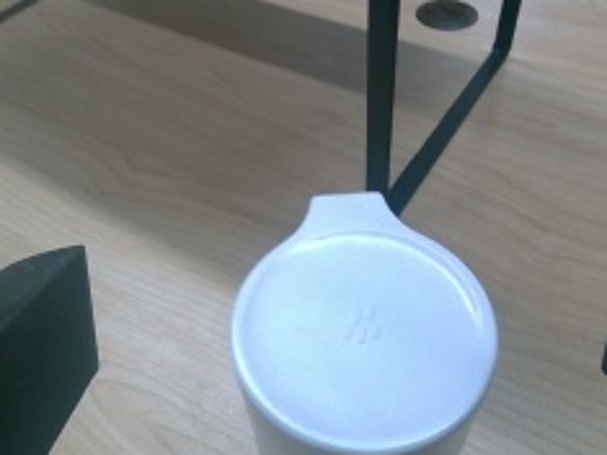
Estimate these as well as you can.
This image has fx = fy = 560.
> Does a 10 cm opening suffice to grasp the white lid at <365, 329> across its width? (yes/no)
yes
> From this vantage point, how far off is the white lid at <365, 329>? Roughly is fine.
The depth is 0.14 m.
